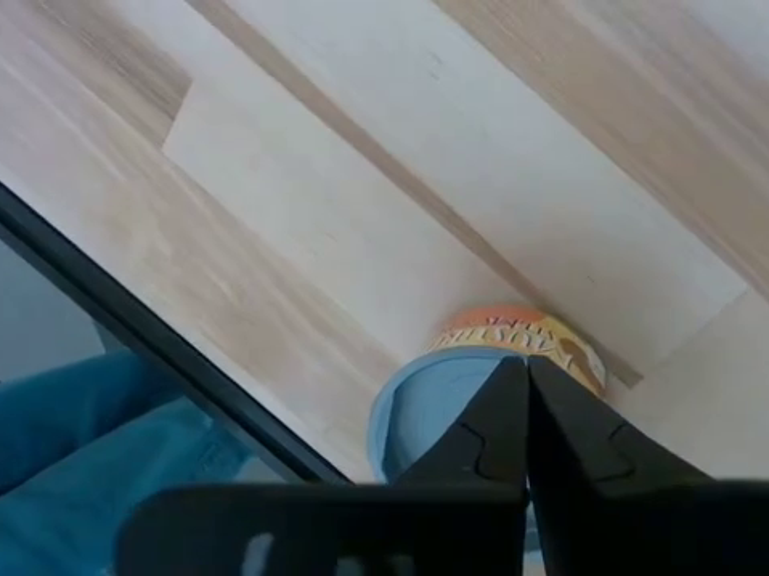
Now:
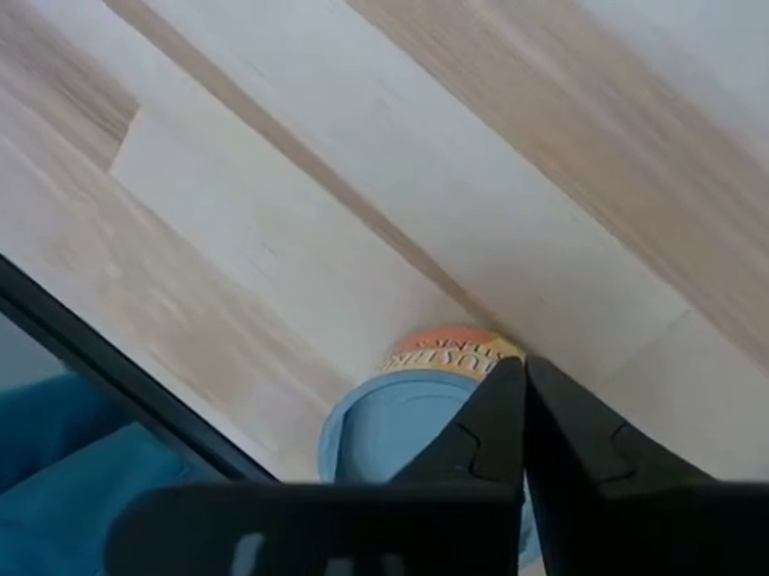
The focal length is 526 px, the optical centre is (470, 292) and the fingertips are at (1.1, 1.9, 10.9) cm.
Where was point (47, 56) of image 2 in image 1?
[100, 30]
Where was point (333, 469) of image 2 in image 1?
[382, 447]
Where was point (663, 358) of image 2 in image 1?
[721, 342]
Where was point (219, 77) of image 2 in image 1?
[269, 50]
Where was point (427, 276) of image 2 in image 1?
[478, 255]
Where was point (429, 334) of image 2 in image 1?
[479, 312]
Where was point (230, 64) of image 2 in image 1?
[280, 37]
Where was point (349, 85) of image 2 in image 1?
[398, 57]
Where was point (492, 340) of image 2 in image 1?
[542, 319]
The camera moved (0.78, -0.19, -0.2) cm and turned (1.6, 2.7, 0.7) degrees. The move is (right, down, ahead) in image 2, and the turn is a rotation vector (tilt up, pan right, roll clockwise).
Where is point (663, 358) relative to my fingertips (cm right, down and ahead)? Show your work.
Match in image 1: (721, 342)
Lens distortion: small
Without the rotation = (721, 342) rotated by (-1.6, -2.7, -0.7) degrees = (693, 353)
Disparity in x = 693 - 663 = 30 px
Pixels from centre = 693 - 470 = 223 px
Depth = (focal length * move right - pixels from centre * move ahead) / disparity = (526 * 0.78 - 223 * (-0.2)) / 30 = (410.28 - (-44.6)) / 30 = 454.88 / 30 = 15.2 cm
Right of the camera = (x - centre x) * depth / focal length = (663 - 470) * 15.2 / 526 = 5.6 cm
Down from the camera = (y - centre y) * depth / focal length = (358 - 292) * 15.2 / 526 = 1.9 cm
From the fingertips = (right, down, depth) - fingertips = (5.6, 1.9, 15.2) - (1.1, 1.9, 10.9) = (4.5, 0.0, 4.3) cm
Would closing now pinch that exact spot? no
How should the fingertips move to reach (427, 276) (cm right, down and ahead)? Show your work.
Match in image 1: (478, 255)
Lens distortion: small
Without the rotation = (478, 255) rotated by (-1.6, -2.7, -0.7) degrees = (453, 270)
Disparity in x = 453 - 427 = 26 px
Pixels from centre = 453 - 470 = -17 px
Depth = (focal length * move right - pixels from centre * move ahead) / disparity = (526 * 0.78 - (-17) * (-0.2)) / 26 = (410.28 - 3.4) / 26 = 406.88 / 26 = 15.6 cm
Right of the camera = (x - centre x) * depth / focal length = (427 - 470) * 15.6 / 526 = -1.3 cm
Down from the camera = (y - centre y) * depth / focal length = (276 - 292) * 15.6 / 526 = -0.5 cm
From the fingertips = (right, down, depth) - fingertips = (-1.3, -0.5, 15.6) - (1.1, 1.9, 10.9) = (-2.4, -2.4, 4.7) cm
Would closing now pinch that exact spot? no
